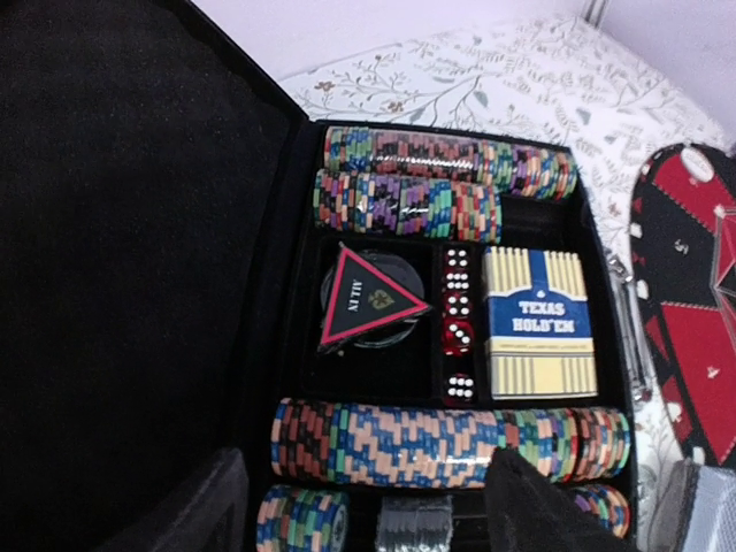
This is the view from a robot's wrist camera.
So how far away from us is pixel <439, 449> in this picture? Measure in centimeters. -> around 15.8 centimeters
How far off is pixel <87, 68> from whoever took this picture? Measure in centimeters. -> around 13.6 centimeters
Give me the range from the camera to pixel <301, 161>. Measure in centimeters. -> around 24.6 centimeters
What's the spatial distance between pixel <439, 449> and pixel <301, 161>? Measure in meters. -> around 0.188 meters
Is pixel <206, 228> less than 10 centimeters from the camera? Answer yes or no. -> no
